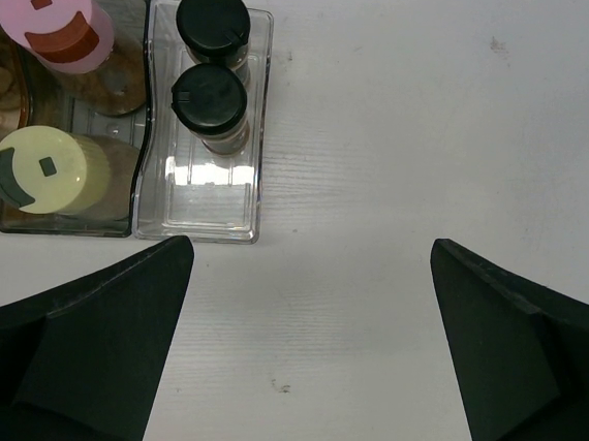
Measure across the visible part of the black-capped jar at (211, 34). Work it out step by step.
Real span ≈ 3.7 cm
Edge pixels: (179, 34), (249, 35)
Apparent span = √((249 − 179)² + (35 − 34)²) = 70 px
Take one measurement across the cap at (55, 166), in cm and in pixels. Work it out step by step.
Real span ≈ 4.4 cm
Edge pixels: (55, 128), (55, 212)
Apparent span = 212 − 128 = 84 px
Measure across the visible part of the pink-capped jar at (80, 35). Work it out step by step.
Real span ≈ 4.5 cm
Edge pixels: (50, 69), (103, 12)
Apparent span = √((103 − 50)² + (69 − 12)²) = 78 px
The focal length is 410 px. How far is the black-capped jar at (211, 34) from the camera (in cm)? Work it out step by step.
Depth = focal length × real span ÷ apparent span = 410 × 3.7 ÷ 70 = 21.7 cm
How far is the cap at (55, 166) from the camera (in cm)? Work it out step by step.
Depth = focal length × real span ÷ apparent span = 410 × 4.4 ÷ 84 = 21.5 cm
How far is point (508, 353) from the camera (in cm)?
8.6
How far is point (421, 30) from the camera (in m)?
0.359
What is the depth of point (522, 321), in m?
0.079
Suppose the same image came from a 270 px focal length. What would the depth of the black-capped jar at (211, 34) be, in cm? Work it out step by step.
Depth = focal length × real span ÷ apparent span = 270 × 3.7 ÷ 70 = 14.3 cm
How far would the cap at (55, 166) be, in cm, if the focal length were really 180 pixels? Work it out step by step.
Depth = focal length × real span ÷ apparent span = 180 × 4.4 ÷ 84 = 9.4 cm
